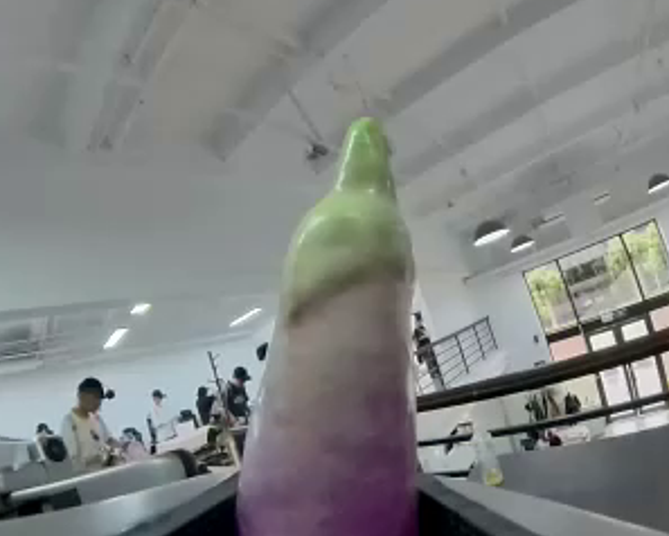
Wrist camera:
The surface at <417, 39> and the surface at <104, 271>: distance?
About 331 cm.
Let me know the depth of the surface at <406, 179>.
517 cm or so.
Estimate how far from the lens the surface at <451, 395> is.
137 cm.
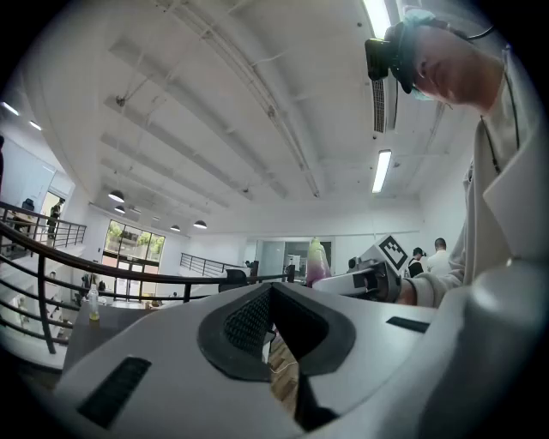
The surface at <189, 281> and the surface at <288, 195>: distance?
About 391 cm.
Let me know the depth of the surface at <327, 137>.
209 cm or so.
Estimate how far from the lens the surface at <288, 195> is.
447 cm.
